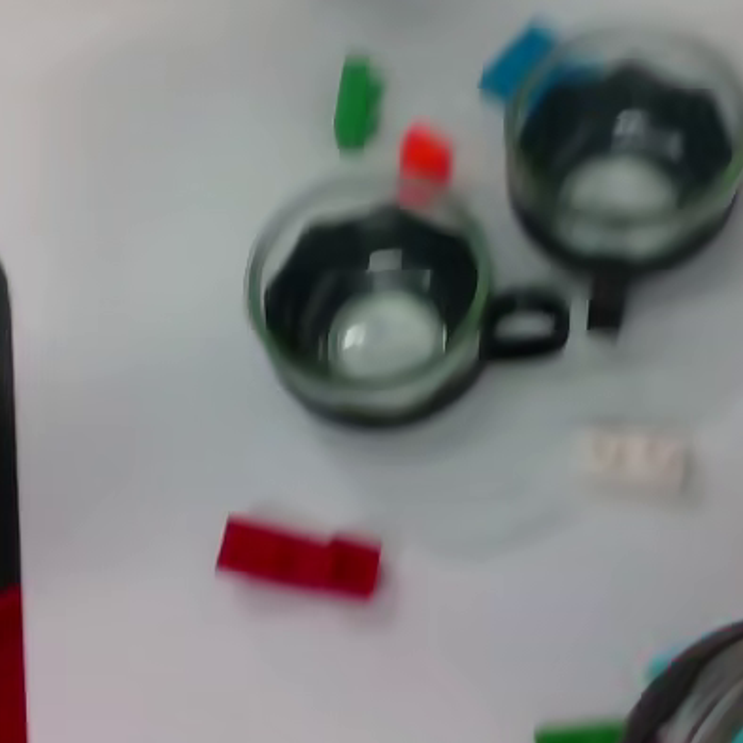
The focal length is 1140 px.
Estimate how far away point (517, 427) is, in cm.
38.0
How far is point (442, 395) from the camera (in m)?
0.371
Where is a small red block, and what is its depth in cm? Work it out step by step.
Location: (427, 153)
Edges: (400, 154), (451, 154)
Size in the image = 451 - 400 = 51 px
Actual size ~ 1.9 cm
Depth = focal length * actual size / size in the image = 1140 * 1.9 / 51 = 42.5 cm
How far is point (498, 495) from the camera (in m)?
0.370
